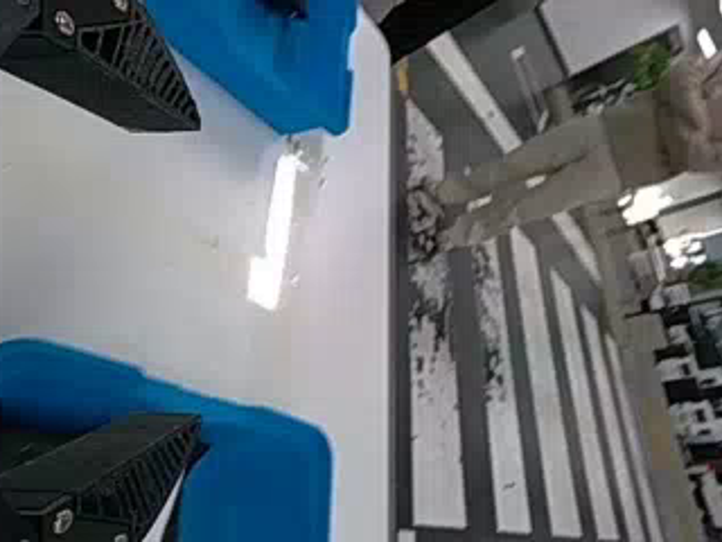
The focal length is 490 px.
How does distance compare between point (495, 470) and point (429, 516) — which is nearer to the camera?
point (429, 516)

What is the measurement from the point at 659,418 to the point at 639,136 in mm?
4831

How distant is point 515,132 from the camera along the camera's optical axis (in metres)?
4.936

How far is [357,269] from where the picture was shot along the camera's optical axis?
604 millimetres

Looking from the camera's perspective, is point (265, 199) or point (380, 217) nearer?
point (265, 199)

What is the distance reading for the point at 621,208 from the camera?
6159 millimetres

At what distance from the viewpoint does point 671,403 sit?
5.537 m

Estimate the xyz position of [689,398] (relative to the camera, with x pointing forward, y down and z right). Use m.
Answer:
(5.454, 1.468, 3.772)

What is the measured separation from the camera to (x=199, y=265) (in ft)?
1.367

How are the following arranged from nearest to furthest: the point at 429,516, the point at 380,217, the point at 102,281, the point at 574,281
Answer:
1. the point at 102,281
2. the point at 380,217
3. the point at 429,516
4. the point at 574,281

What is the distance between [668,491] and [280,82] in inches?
257.34

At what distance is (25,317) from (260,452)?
178 mm

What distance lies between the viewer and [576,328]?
451.1 centimetres

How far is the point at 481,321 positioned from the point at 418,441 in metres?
1.071

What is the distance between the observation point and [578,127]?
2.168 meters

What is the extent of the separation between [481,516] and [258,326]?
2.101 metres

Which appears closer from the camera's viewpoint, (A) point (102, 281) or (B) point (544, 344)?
(A) point (102, 281)

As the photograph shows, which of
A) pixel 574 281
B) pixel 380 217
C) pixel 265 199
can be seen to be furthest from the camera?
pixel 574 281

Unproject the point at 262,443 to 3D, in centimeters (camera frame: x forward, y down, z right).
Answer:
(35.3, 12.4, -7.0)

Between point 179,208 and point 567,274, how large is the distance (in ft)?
16.430

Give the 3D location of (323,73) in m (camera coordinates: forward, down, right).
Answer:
(0.587, -0.237, -0.044)

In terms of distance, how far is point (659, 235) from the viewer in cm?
585.8

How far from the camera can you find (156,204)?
40.0 cm
